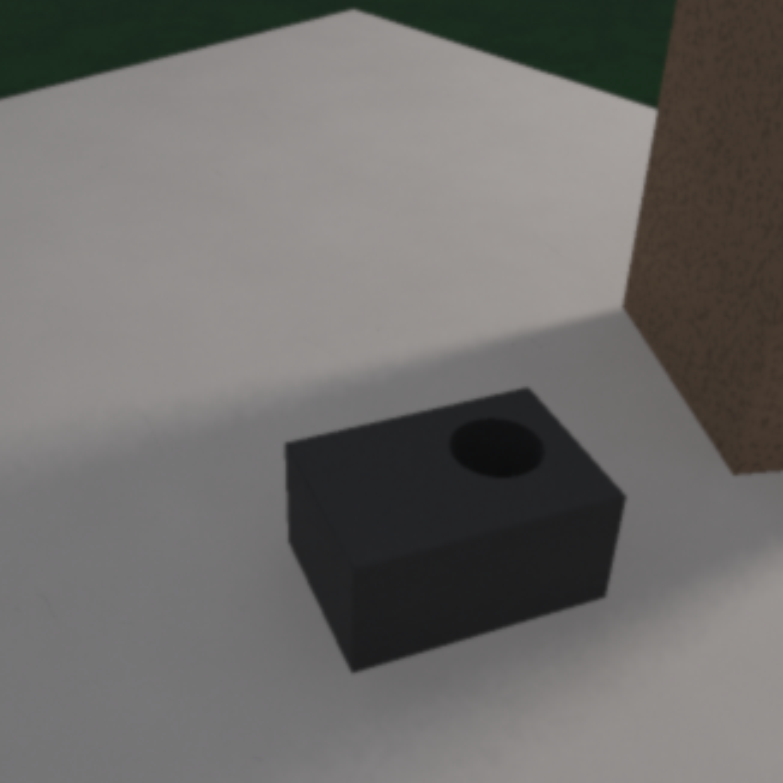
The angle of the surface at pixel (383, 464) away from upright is 90 degrees.
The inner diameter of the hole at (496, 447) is 25 mm.
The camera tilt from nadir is 54 degrees.
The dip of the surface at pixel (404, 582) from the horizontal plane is 90 degrees.
